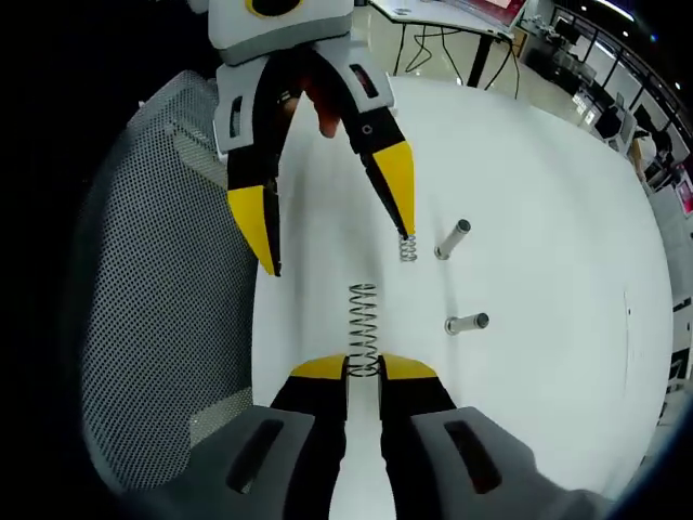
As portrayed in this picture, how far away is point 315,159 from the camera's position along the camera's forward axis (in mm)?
267

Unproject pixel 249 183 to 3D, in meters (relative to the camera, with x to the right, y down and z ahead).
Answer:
(-0.054, -0.039, 0.106)

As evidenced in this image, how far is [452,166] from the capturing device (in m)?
0.257

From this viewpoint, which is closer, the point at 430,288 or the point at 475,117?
the point at 430,288

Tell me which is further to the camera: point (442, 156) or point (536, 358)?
point (442, 156)

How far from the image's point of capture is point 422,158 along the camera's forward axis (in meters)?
0.261

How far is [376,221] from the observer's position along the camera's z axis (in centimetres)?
23.2

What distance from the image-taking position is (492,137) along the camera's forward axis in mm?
281

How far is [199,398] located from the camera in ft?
0.489

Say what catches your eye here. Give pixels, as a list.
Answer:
- spring (362,309)

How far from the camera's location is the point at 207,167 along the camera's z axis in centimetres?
18.6

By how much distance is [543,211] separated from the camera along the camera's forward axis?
23.2 centimetres

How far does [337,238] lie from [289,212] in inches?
2.50

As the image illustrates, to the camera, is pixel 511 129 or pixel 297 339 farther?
pixel 511 129

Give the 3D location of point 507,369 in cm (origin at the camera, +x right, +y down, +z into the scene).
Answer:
(15.1, 11.1, 17.0)

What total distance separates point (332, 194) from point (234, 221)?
0.113 m

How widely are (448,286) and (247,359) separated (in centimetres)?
22.4

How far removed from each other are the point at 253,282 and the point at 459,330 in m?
0.217
